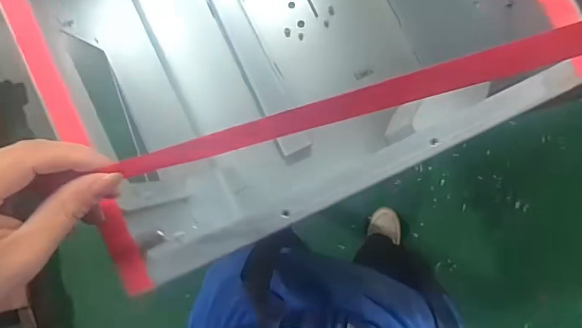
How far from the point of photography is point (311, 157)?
0.566m

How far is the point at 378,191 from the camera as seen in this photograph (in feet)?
4.119

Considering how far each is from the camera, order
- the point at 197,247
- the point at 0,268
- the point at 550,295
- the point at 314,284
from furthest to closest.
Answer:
the point at 550,295 > the point at 314,284 > the point at 197,247 > the point at 0,268

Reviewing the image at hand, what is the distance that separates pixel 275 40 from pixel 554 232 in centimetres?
103.8

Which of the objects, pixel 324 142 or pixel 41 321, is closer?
pixel 324 142

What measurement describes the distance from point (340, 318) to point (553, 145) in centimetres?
101.6

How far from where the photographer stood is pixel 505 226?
50.40 inches

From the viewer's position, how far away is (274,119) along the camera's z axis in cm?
20.2

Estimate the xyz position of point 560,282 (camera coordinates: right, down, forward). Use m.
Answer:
(0.731, 0.319, 1.226)

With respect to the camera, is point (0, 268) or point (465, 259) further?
point (465, 259)

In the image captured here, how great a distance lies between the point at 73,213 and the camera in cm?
21.3

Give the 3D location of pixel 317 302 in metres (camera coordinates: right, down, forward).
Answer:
(0.026, 0.130, 0.428)

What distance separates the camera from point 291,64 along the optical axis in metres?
0.571

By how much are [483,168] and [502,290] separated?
1.183 feet

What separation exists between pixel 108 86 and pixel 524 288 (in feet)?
4.161

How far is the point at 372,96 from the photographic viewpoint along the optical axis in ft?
0.625

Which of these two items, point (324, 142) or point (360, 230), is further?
point (360, 230)

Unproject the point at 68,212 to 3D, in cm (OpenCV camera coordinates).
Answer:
(-10.5, 2.3, 21.2)

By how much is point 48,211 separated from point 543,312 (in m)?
1.381

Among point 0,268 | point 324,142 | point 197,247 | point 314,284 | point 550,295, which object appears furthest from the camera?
point 550,295

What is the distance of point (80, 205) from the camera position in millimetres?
215

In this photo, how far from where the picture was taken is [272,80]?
0.567 meters

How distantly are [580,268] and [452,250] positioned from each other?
32.0cm
